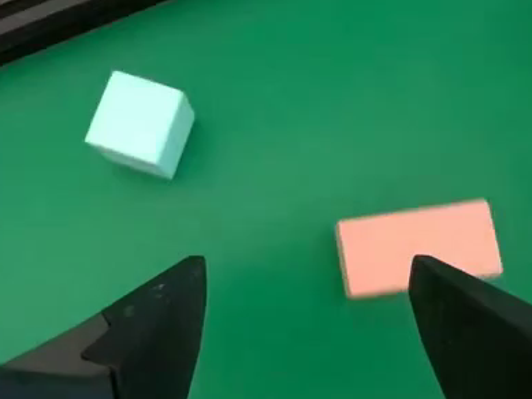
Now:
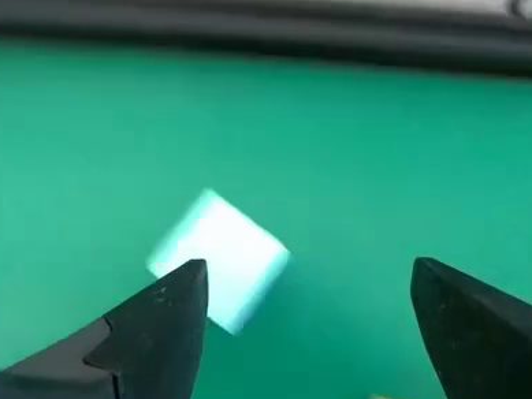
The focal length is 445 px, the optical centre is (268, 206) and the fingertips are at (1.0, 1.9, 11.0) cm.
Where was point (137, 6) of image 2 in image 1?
[15, 12]
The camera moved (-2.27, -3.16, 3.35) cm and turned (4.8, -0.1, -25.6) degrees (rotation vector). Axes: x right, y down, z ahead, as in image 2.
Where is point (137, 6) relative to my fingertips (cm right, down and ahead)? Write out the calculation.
Same point in image 1: (15, 12)
Lens distortion: small
Without the rotation = (15, 12) rotated by (-4.8, 0.1, 25.6) degrees = (122, -31)
Parallax in y = -31 − 6 = -37 px
Pixels from centre = -31 − 206 = -237 px
Depth = (focal length × move down − pixels from centre × move ahead) ÷ parallax = (445 × (-3.16) − (-237) × 3.35) ÷ (-37) = (-1406.2 − (-793.95)) ÷ (-37) = -612.25 ÷ (-37) = 16.5 cm
Right of the camera ≈ -5.0 cm
Down from the camera ≈ -7.6 cm
From the fingertips = (right, down, depth) − fingertips = (-5.0, -7.6, 16.5) − (1.0, 1.9, 11.0) = (-6.0, -9.5, 5.5) cm
Between the fingers? no
